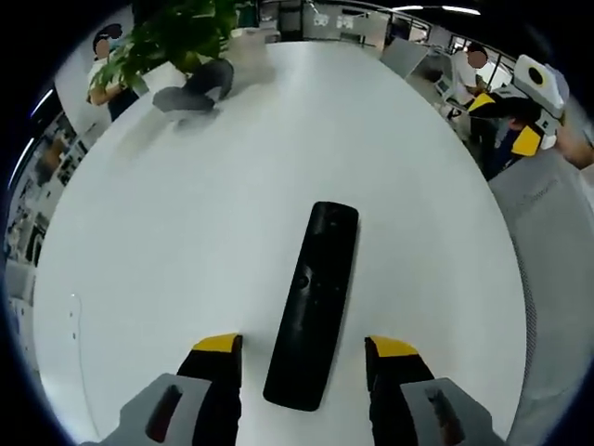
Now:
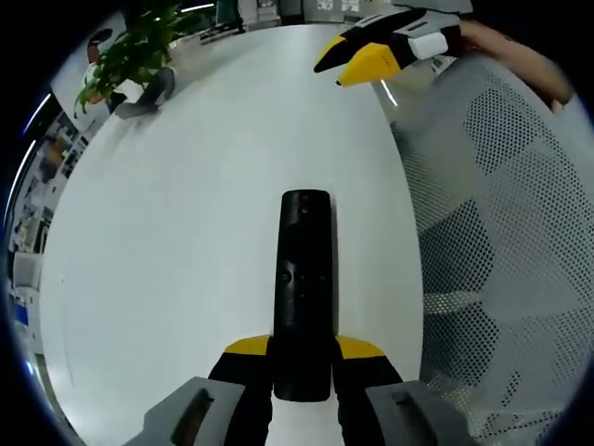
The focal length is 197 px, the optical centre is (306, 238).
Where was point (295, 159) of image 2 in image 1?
[457, 220]
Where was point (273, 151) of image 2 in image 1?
[438, 209]
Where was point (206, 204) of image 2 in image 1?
[403, 267]
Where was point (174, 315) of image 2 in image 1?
hidden
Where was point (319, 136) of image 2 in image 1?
[460, 196]
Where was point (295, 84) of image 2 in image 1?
[403, 122]
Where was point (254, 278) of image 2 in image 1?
[461, 332]
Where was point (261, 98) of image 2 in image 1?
[382, 132]
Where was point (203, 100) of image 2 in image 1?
[297, 113]
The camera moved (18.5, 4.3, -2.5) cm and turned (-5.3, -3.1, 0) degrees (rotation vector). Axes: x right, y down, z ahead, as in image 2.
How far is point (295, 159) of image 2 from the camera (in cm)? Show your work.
In image 1: (457, 220)
Lens distortion: too large to triangulate
Depth ≈ 18.2 cm
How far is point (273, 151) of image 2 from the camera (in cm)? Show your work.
In image 1: (438, 209)
Lens distortion: too large to triangulate
Depth ≈ 18.8 cm
